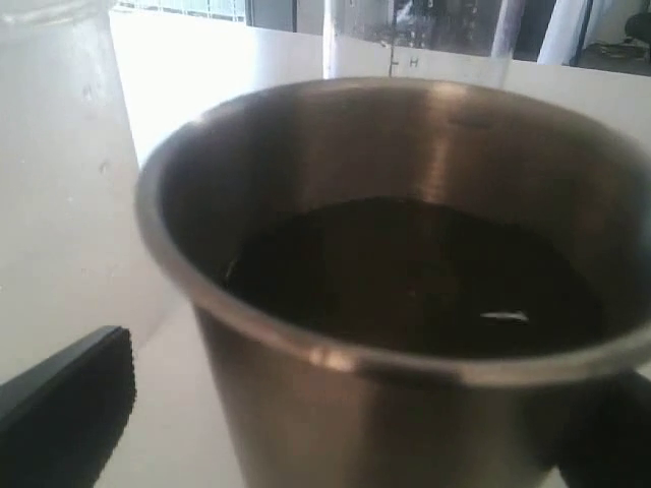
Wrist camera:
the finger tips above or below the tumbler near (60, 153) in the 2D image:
below
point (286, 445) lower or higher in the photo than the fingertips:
lower
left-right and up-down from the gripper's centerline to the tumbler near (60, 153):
7.9 cm to the left and 3.9 cm up
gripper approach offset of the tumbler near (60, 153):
4.5 cm
